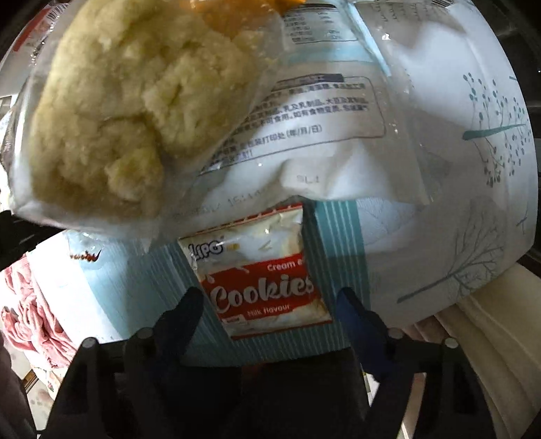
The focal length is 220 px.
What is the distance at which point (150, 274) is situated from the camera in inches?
4.47

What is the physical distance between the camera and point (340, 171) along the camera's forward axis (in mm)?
83

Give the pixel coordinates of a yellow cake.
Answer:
(122,114)

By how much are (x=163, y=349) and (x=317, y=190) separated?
0.287ft

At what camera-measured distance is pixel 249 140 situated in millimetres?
83

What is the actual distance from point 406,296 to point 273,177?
0.101 meters

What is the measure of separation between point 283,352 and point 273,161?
114 millimetres

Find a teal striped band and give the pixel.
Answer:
(338, 243)

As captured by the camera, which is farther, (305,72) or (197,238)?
(197,238)

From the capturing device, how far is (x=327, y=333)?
0.113 meters

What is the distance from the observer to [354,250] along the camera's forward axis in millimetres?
99

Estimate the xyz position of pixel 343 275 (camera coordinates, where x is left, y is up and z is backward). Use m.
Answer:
(-0.037, -0.028, -0.102)

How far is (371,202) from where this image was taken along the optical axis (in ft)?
0.303

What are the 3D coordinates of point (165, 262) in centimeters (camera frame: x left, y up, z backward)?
(6.0, -2.4, -11.0)

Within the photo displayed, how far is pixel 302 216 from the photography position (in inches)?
3.66

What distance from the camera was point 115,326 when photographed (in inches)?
5.29

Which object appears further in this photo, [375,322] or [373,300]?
[373,300]
